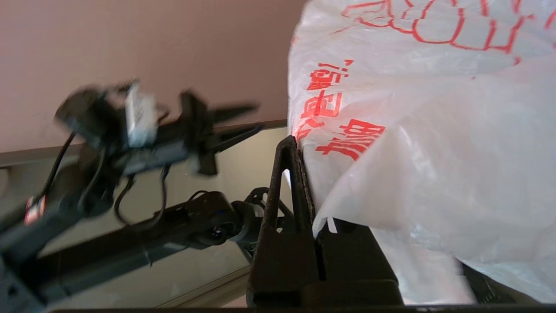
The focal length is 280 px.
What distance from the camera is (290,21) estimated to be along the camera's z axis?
611 mm
